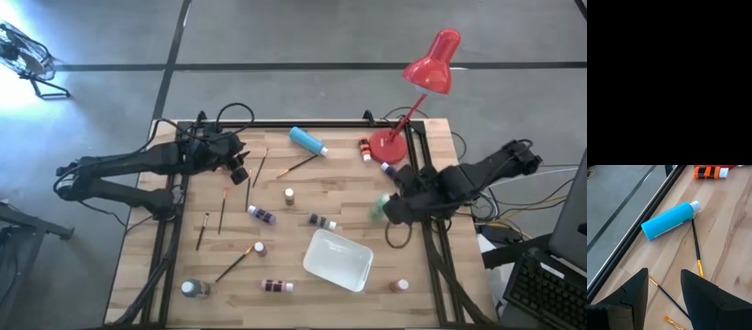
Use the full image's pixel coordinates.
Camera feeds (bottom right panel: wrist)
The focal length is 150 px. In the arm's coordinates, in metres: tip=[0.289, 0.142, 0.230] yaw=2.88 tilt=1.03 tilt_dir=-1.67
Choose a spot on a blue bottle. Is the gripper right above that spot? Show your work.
Blue bottle: at (668, 220)
Spot straight below the gripper: (687, 328)
Offset right in the picture ≈ -0.009 m
Offset up in the picture ≈ 0.239 m
Picture right, in the arm's axes = (cos(yaw), sin(yaw)) = (cos(2.88), sin(2.88)) = (-0.966, 0.259)
Picture up, in the arm's axes = (-sin(yaw), cos(yaw)) = (-0.259, -0.966)
Move = offset right × picture right + offset up × picture up = -0.009 × (-0.966, 0.259) + 0.239 × (-0.259, -0.966) = (-0.053, -0.233) m
Goal = tip + move = (0.289, 0.142) + (-0.053, -0.233) = (0.236, -0.091) m
Length of the move = √((-0.053)² + (-0.233)²) = 0.239 m
Lined up (within 0.02 m)? 0.239 ≥ 0.02, so no
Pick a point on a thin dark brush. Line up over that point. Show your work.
Thin dark brush: at (673, 301)
Spot straight below the gripper: (687, 328)
Offset right in the picture ≈ -0.022 m
Offset up in the picture ≈ 0.050 m
Picture right, in the arm's axes = (cos(yaw), sin(yaw)) = (cos(2.88), sin(2.88)) = (-0.966, 0.259)
Picture up, in the arm's axes = (-sin(yaw), cos(yaw)) = (-0.259, -0.966)
Move = offset right × picture right + offset up × picture up = -0.022 × (-0.966, 0.259) + 0.050 × (-0.259, -0.966) = (0.008, -0.054) m
Goal = tip + move = (0.289, 0.142) + (0.008, -0.054) = (0.297, 0.088) m
Length of the move = √(0.008² + (-0.054)²) = 0.055 m
Already lined up (within 0.02 m)? 0.055 ≥ 0.02, so no
